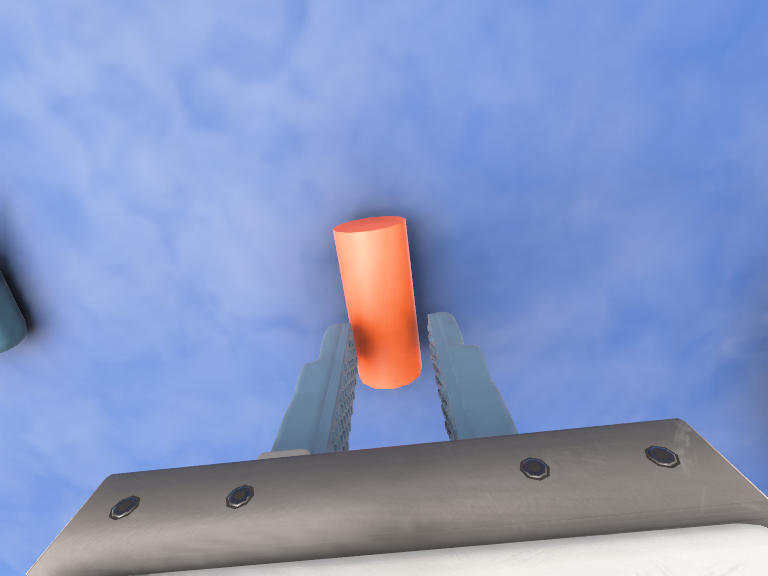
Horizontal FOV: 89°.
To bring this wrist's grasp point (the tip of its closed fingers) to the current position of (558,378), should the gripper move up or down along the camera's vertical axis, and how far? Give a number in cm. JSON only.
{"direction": "down", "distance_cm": 2.6}

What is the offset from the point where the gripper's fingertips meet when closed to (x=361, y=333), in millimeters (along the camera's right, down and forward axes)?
(-13, -2, 1)

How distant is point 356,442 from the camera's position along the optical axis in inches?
8.55

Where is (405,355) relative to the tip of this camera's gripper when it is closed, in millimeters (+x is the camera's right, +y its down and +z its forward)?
(6, 7, 3)

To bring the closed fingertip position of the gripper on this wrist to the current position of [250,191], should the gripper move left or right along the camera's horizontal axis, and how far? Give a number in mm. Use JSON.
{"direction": "left", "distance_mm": 62}

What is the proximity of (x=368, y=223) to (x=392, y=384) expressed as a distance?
0.070 m

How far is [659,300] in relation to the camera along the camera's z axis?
0.187m

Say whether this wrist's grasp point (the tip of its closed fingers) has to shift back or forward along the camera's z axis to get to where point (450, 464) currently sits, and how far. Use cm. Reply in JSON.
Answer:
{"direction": "back", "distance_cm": 9.5}

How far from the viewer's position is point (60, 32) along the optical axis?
0.149 metres

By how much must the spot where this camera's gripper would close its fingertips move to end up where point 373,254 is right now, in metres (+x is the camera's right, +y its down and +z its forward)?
(-0.007, -0.034, -0.014)

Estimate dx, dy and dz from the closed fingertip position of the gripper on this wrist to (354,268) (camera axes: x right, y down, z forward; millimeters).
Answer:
(-15, -29, -10)

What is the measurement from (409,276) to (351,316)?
30 mm

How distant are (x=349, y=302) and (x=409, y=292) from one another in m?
0.025

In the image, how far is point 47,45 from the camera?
15.0 centimetres

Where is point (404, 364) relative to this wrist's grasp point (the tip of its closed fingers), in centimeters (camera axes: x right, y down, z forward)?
(0.6, 1.1, 0.4)

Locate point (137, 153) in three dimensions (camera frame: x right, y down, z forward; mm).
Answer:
(-104, -57, 164)

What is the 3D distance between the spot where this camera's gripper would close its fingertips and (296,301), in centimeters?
5.4

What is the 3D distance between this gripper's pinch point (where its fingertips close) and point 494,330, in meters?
0.060

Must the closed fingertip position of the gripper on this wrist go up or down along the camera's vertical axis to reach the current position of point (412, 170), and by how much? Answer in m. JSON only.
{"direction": "up", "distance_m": 0.072}

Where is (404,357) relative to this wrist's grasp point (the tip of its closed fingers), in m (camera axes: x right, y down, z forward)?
(0.005, 0.008, 0.003)
